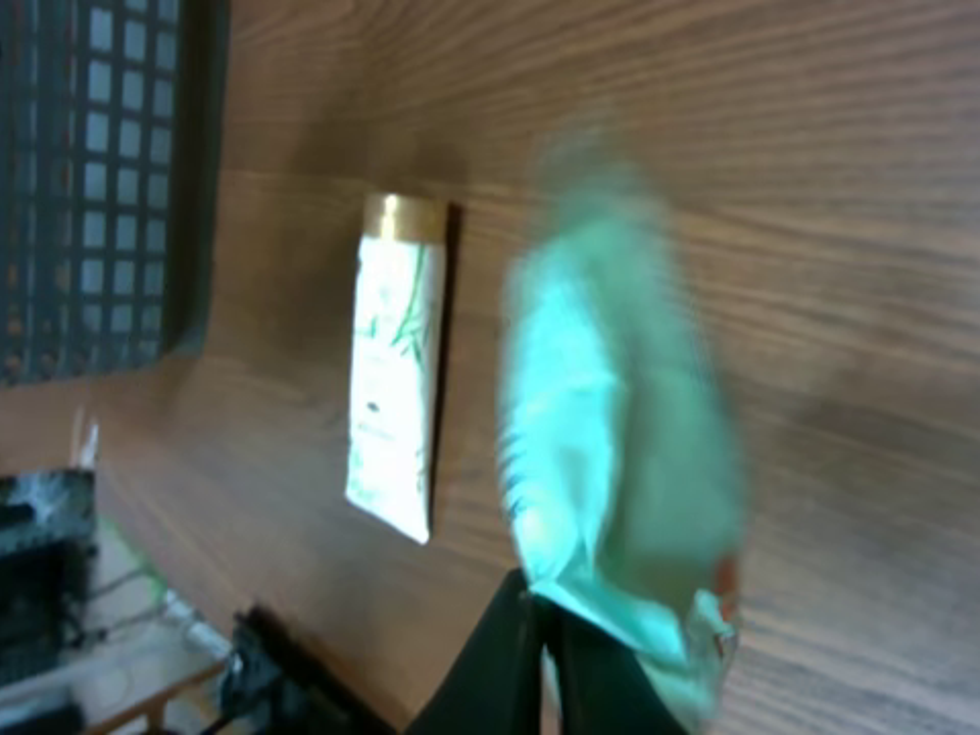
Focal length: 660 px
[INFO] the gold cap at pixel 403,217 left or right of hand: left
[INFO] the gold cap at pixel 403,217 approach depth from fingertips (centimetres): 29.0
